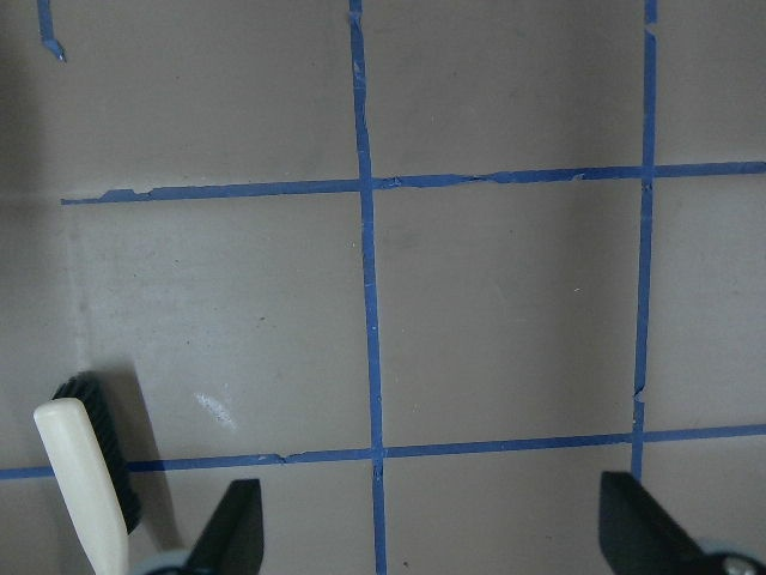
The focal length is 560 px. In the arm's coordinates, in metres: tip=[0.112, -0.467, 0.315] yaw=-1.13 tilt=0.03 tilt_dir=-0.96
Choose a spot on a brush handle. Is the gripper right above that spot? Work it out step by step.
Brush handle: pixel (65, 428)
Where the gripper would land: (387, 315)
Offset right in the image ≈ -0.253 m
Offset up in the image ≈ -0.072 m
Image right, in the arm's axes = (cos(yaw), sin(yaw)) = (cos(-1.13), sin(-1.13)) = (0.427, -0.904)
Image up, in the arm's axes = (-sin(yaw), cos(yaw)) = (0.904, 0.427)
Move = offset right · image right + offset up · image up = -0.253 · (0.427, -0.904) + (-0.072) · (0.904, 0.427) = (-0.173, 0.198) m
New position = tip + move = (0.112, -0.467) + (-0.173, 0.198) = (-0.061, -0.269) m
Length of the move = √((-0.173)² + 0.198²) = 0.263 m
Lined up (within 0.02 m)? 0.263 ≥ 0.02, so no
